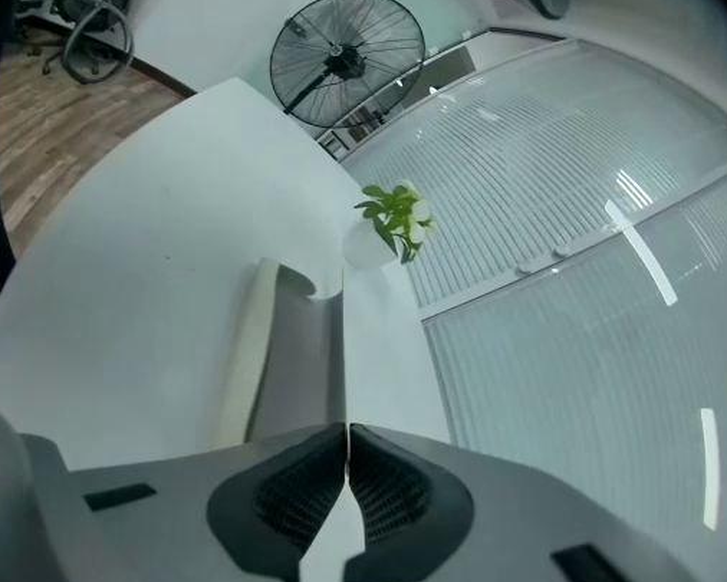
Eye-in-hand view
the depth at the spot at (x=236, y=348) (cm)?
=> Looks like 15.5cm.
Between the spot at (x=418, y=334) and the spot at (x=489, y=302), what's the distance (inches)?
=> The distance is about 7.2in.
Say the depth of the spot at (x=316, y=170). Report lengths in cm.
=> The spot at (x=316, y=170) sits about 44.8cm away.
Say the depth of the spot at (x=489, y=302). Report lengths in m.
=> Roughly 0.472m from the viewpoint.
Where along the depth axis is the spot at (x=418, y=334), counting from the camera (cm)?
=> Somewhere near 48.6cm.
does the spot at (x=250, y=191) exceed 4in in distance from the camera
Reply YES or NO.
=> YES
